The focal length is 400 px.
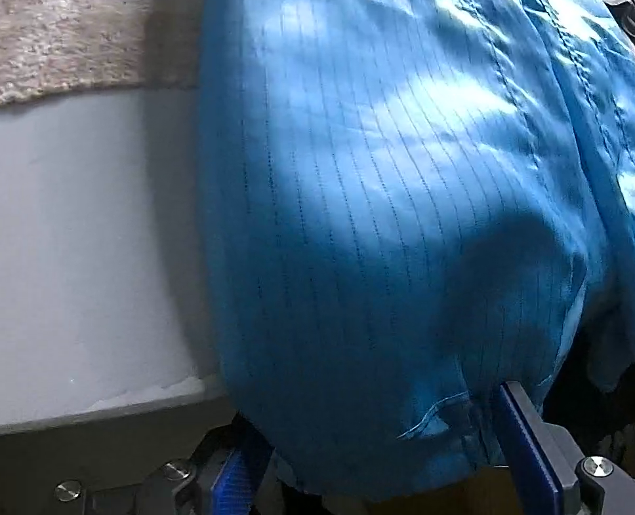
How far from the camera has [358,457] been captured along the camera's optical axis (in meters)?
0.10

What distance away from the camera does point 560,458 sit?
2.66 inches

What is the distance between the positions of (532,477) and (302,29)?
12.6cm

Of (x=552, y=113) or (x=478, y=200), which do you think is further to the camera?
(x=552, y=113)

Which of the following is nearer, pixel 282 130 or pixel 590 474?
pixel 590 474

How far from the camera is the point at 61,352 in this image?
0.09 meters

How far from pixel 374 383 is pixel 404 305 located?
20 mm

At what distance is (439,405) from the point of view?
9.6 cm

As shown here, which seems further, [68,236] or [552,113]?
[552,113]

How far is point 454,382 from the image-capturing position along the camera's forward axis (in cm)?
9.7

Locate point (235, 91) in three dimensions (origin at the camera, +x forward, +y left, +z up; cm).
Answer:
(9.0, 2.1, 3.9)

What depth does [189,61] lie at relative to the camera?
0.12 meters

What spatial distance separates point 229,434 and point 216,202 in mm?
57

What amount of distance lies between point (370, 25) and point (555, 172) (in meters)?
0.09

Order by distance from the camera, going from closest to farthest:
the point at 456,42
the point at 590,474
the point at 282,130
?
the point at 590,474, the point at 282,130, the point at 456,42

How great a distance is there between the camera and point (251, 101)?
3.50 inches

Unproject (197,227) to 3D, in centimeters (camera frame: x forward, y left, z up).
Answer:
(10.8, 3.4, 0.8)

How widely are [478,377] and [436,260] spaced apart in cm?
3.8

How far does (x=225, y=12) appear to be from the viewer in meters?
0.09

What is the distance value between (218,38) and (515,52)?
12.6 centimetres

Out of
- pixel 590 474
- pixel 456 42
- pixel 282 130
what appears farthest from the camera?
pixel 456 42

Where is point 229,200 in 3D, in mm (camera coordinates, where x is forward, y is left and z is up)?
(89, 20, 13)

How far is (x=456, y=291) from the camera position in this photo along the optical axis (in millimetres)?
93
